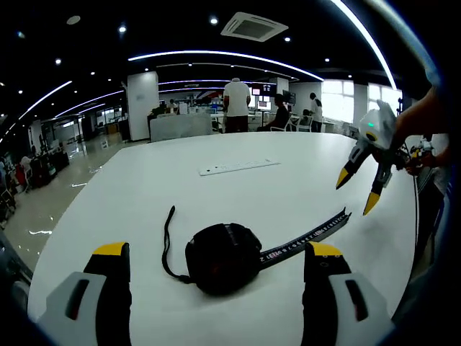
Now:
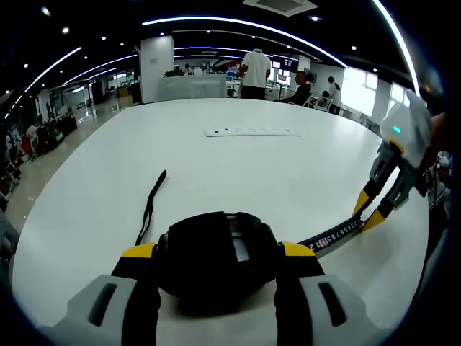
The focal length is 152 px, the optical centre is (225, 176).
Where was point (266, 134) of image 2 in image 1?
[251, 166]
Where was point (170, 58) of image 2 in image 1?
[155, 94]
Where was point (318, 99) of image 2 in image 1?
[299, 118]
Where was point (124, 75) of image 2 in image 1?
[112, 111]
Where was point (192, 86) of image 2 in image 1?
[179, 123]
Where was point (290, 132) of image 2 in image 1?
[271, 161]
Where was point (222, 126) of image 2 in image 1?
[213, 164]
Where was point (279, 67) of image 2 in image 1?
[259, 93]
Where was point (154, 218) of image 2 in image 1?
[171, 241]
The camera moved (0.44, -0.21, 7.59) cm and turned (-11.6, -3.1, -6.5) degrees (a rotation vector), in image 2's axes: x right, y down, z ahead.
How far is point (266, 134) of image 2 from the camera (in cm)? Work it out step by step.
In image 1: (251, 166)
Lens distortion: small
Without the rotation = (251, 166) rotated by (11.6, 3.1, 6.5) degrees = (263, 138)
Disparity in y = 138 - 134 = 4 px, too small to triangulate
Depth ≈ 40.6 cm
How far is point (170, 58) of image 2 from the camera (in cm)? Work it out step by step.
In image 1: (155, 94)
Lens distortion: too large to triangulate
Depth ≈ 419.9 cm
